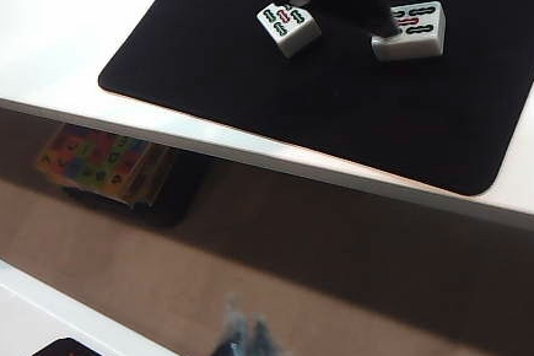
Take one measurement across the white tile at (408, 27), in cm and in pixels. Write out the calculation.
Real size: about 3.6 cm
Edge pixels: (406, 5), (411, 57)
Size in the image = sqrt((411 - 406)^2 + (57 - 5)^2) = 52 px
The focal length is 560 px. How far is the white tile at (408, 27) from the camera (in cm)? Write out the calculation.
Distance = focal length * real size / size in the image = 560 * 3.6 / 52 = 38.8 cm
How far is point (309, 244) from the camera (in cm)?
123.6
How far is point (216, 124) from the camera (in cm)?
41.9
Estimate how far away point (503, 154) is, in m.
0.310
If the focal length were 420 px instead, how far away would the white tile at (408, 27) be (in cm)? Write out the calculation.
Distance = focal length * real size / size in the image = 420 * 3.6 / 52 = 29.1 cm
